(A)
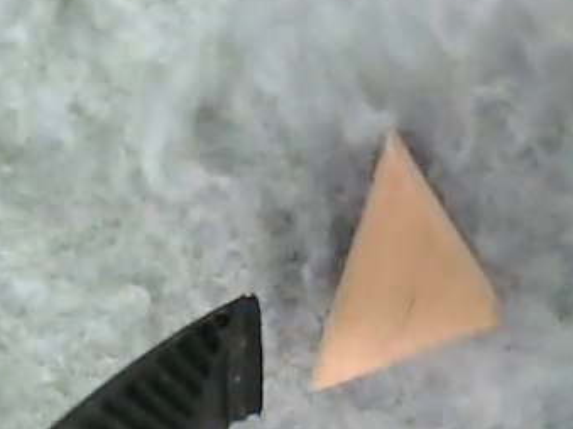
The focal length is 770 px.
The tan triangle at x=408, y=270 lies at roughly 4.6 inches from the camera.
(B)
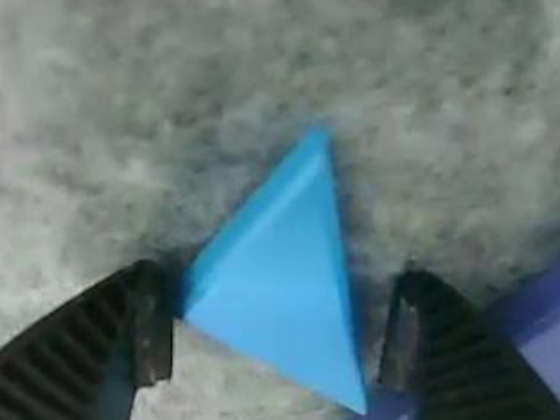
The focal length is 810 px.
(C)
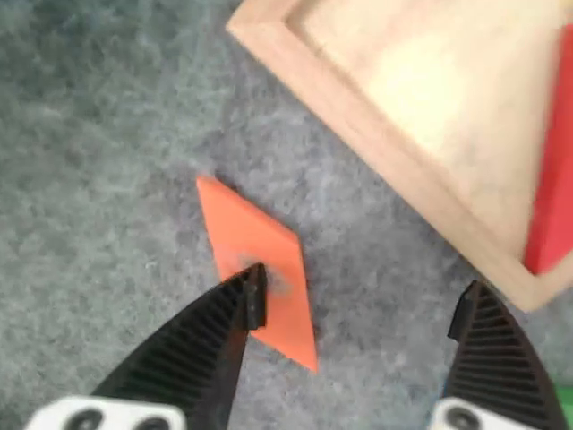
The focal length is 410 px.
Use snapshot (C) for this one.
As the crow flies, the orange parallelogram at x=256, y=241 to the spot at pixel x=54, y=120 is 2.6 inches.
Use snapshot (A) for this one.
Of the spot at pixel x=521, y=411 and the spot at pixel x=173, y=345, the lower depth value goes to the spot at pixel x=173, y=345.
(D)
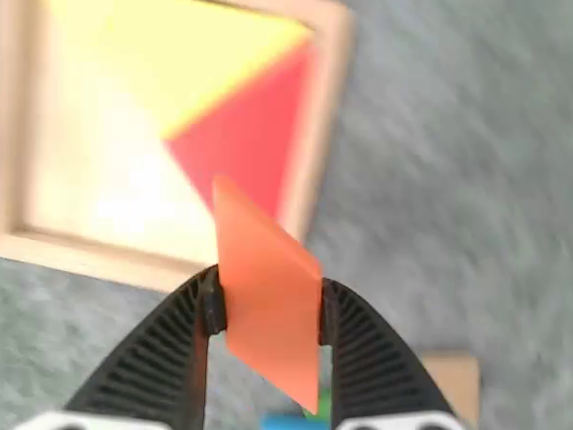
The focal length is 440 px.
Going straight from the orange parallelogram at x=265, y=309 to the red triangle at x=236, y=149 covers 2.9 inches.
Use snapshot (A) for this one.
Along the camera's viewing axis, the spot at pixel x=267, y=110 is 4.3 inches out.
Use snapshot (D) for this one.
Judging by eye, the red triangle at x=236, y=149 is 6.7 inches from the camera.
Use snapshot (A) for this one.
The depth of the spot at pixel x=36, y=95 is 4.3 inches.
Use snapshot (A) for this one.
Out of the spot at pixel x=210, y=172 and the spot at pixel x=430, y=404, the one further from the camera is the spot at pixel x=430, y=404.
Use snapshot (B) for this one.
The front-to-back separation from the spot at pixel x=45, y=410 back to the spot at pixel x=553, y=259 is 1.1 inches.
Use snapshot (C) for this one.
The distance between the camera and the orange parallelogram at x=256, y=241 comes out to 4.8 inches.
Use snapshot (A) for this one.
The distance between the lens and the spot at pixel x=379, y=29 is 4.0 inches.
